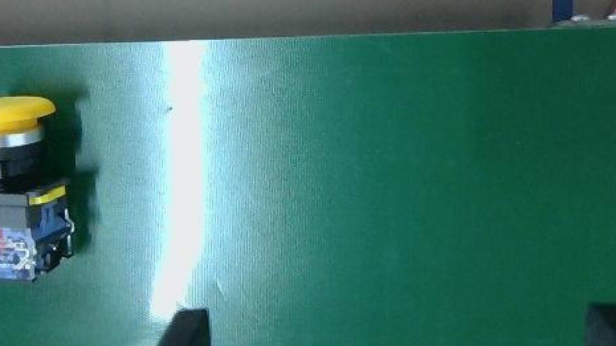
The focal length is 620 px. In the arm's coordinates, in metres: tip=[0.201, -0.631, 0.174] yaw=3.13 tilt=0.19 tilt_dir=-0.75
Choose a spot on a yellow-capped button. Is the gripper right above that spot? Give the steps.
Yellow-capped button: at (8, 114)
Going straight down, the gripper lands at: (413, 234)
Offset right in the picture ~ -0.179 m
Offset up in the picture ~ 0.057 m
Picture right, in the arm's axes = (cos(yaw), sin(yaw)) = (cos(3.13), sin(3.13)) = (-1.000, 0.012)
Picture up, in the arm's axes = (-sin(yaw), cos(yaw)) = (-0.012, -1.000)
Move = offset right * picture right + offset up * picture up = -0.179 * (-1.000, 0.012) + 0.057 * (-0.012, -1.000) = (0.178, -0.059) m
Goal = tip + move = (0.201, -0.631) + (0.178, -0.059) = (0.379, -0.690) m
Distance to move = sqrt(0.178**2 + (-0.059)**2) = 0.188 m
Lined up (within 0.02 m)? 0.188 >= 0.02, so no
